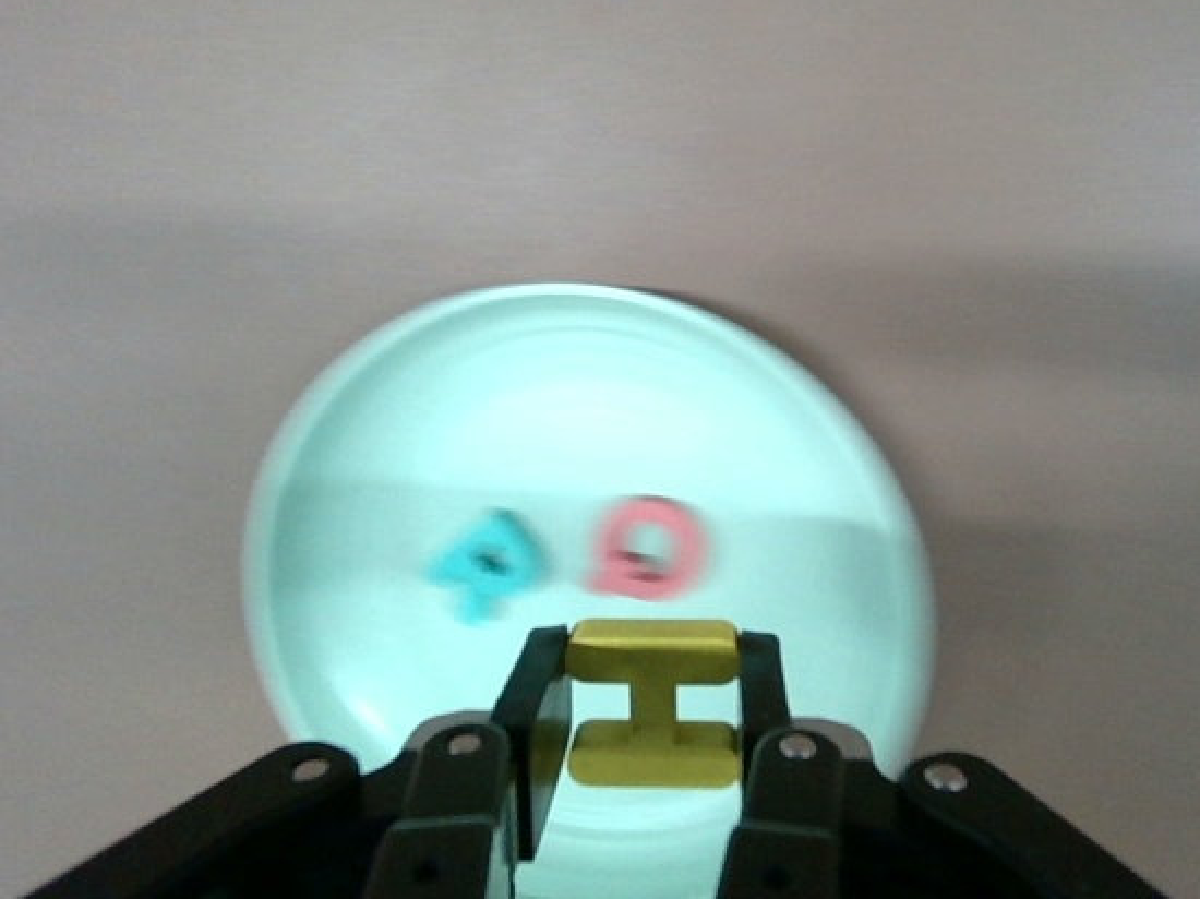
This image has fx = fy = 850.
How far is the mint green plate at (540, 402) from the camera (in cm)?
24.8
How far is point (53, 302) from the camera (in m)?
0.276
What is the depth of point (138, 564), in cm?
29.0
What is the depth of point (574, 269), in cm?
25.4
